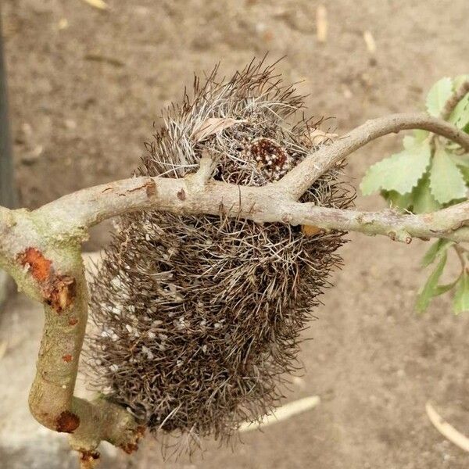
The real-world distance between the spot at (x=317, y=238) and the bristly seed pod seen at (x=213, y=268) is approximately 4 centimetres.
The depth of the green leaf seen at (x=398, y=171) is 46 centimetres.
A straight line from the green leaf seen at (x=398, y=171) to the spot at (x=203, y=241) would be 12 centimetres long.
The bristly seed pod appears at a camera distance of 38 centimetres.
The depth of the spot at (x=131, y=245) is 40 centimetres.
